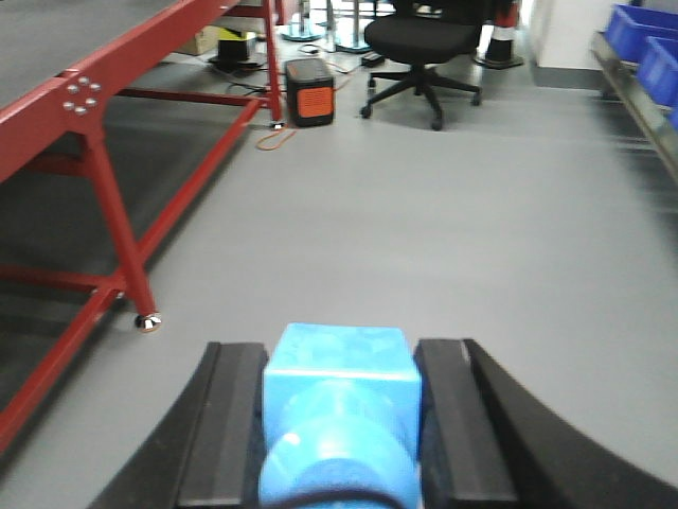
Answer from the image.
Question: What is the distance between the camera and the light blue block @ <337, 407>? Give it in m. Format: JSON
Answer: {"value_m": 0.09}

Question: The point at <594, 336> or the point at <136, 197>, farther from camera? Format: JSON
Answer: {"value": "point at <136, 197>"}

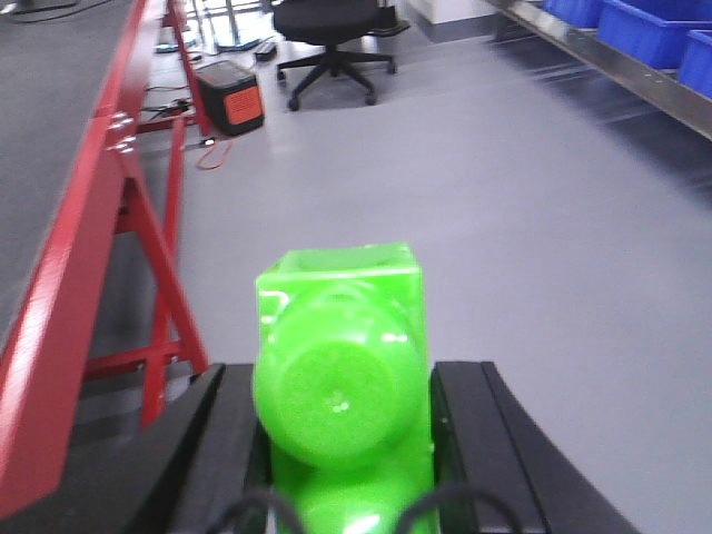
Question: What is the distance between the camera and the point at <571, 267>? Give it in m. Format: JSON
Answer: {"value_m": 1.69}

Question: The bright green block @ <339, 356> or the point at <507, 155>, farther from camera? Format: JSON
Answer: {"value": "point at <507, 155>"}

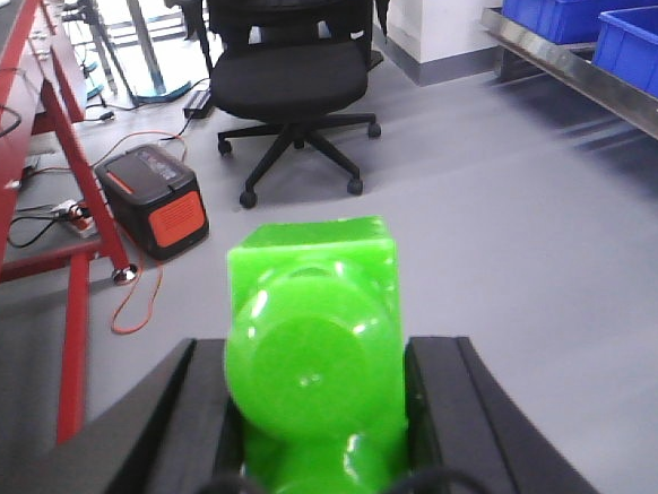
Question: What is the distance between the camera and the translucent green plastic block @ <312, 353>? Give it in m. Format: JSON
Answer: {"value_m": 0.09}

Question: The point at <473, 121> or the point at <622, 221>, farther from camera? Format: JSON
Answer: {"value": "point at <473, 121>"}

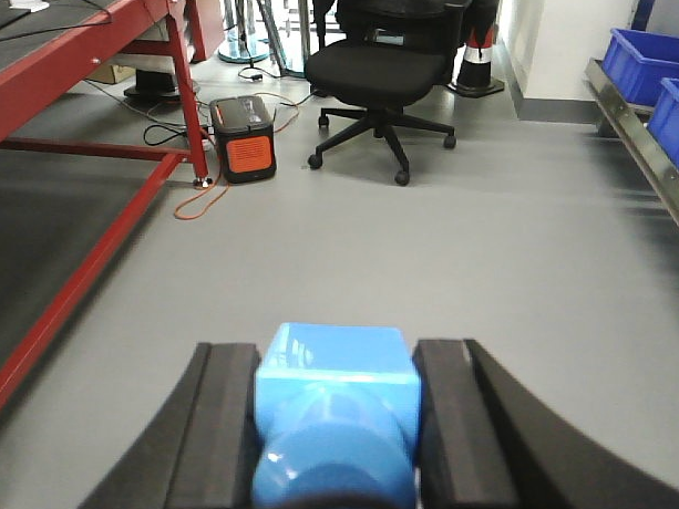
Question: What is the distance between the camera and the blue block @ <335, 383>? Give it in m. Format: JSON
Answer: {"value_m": 0.10}

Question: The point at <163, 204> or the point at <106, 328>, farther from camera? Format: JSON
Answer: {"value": "point at <163, 204>"}

